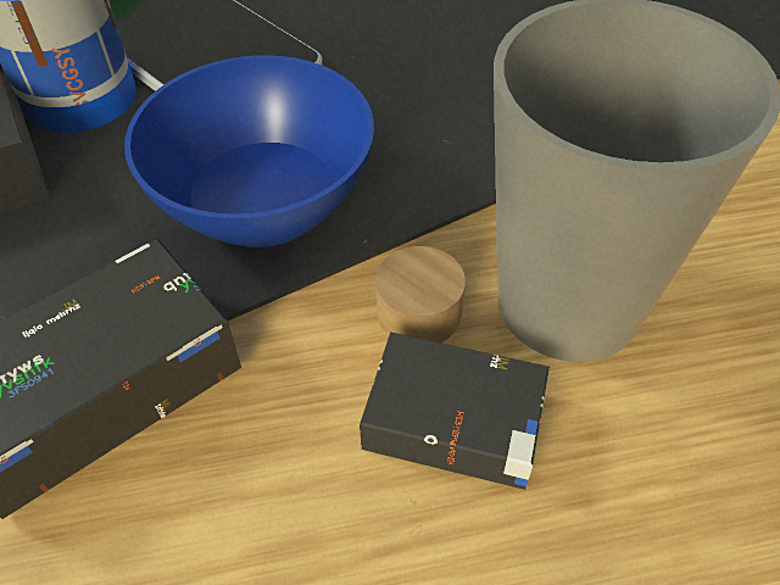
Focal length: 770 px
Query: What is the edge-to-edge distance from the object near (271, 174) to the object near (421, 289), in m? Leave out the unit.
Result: 0.03
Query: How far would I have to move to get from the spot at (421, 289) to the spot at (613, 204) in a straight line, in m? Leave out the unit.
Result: 0.09
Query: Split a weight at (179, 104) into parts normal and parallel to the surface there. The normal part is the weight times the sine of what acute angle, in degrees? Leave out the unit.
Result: 20
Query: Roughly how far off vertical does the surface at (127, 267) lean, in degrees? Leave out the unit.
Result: 90
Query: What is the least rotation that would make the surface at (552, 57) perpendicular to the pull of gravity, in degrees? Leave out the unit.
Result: 83
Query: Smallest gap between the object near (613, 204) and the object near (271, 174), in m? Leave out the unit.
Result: 0.05
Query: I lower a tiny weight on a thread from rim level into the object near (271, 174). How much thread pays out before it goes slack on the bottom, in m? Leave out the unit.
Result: 0.03
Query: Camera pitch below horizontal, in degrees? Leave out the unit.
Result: 52
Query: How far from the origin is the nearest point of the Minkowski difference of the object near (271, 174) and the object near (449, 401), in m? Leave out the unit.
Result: 0.05
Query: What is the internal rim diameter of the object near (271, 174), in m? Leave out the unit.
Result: 0.09
